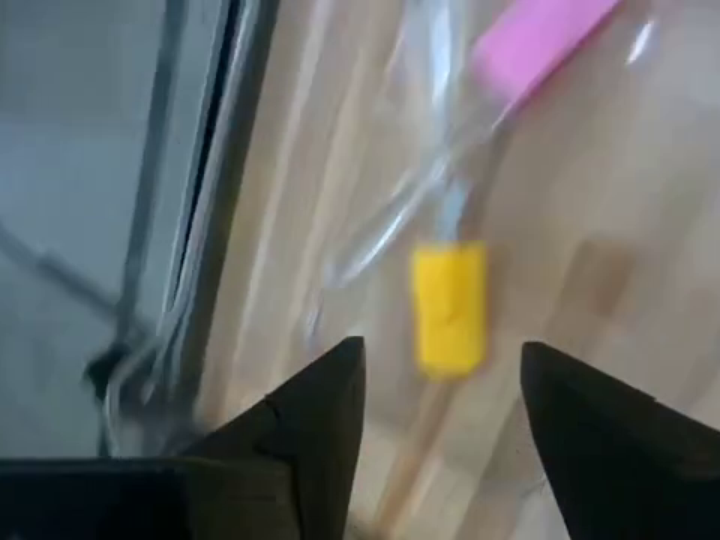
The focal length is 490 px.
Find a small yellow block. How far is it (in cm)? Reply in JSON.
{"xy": [447, 264], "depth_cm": 21.2}
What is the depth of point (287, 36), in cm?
24.1
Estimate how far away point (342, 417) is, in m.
0.082
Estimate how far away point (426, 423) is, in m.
0.238
